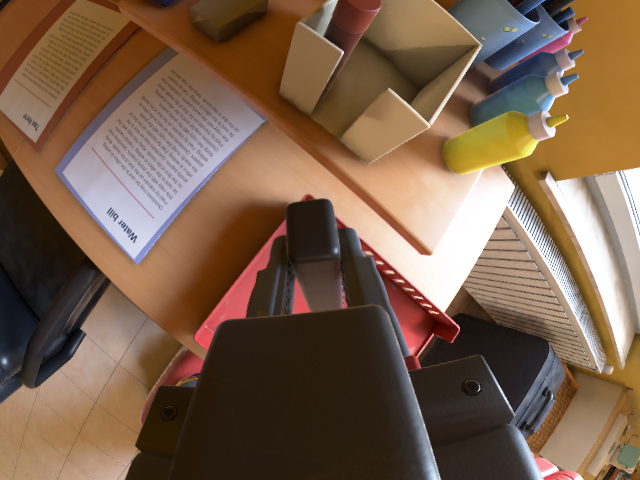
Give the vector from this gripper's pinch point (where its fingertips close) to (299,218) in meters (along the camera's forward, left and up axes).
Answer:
(-0.032, 0.007, 0.013)

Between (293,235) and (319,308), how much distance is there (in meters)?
0.075

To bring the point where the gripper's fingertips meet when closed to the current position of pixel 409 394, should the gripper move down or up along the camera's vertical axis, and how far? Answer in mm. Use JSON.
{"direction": "down", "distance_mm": 17}

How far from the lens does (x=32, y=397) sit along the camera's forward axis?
34.21 inches

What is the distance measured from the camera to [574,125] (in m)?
0.391

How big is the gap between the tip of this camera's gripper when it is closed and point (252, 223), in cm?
28.7

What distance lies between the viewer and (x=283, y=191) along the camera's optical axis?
0.447m

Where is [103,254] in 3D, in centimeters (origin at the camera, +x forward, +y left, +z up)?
(37.8, 34.4, -2.3)

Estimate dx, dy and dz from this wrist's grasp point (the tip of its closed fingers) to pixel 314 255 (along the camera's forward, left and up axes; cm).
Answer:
(-4.1, 0.0, -0.4)

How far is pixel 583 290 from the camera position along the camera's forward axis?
2.395 ft

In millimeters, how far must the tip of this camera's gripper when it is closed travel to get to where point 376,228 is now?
329

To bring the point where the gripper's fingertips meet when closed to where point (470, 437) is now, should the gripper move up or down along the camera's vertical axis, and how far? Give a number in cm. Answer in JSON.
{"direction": "down", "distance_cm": 3.4}

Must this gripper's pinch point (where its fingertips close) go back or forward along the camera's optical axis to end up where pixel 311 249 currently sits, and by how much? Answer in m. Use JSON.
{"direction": "back", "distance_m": 0.041}

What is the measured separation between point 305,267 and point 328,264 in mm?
11

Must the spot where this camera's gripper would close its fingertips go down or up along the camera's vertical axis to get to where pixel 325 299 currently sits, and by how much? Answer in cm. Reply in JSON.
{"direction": "down", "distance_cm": 3.3}

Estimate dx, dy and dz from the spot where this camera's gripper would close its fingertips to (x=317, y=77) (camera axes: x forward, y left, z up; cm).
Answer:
(0.8, -0.1, 11.2)

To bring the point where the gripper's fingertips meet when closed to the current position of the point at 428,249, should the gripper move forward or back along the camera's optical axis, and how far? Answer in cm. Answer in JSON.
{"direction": "forward", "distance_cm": 9.3}

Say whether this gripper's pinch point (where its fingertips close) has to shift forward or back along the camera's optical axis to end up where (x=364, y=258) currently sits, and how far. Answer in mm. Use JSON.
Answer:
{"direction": "back", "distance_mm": 40}

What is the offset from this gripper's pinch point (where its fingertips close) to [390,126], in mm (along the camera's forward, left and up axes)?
(10, -48, 77)
